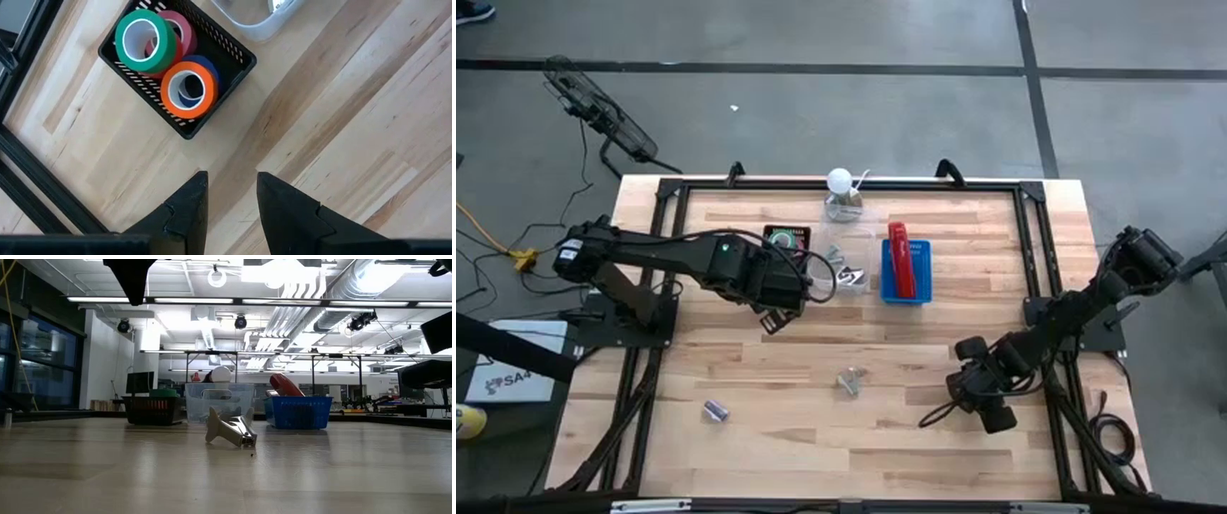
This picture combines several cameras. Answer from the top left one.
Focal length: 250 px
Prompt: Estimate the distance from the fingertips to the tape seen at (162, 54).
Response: 18.7cm

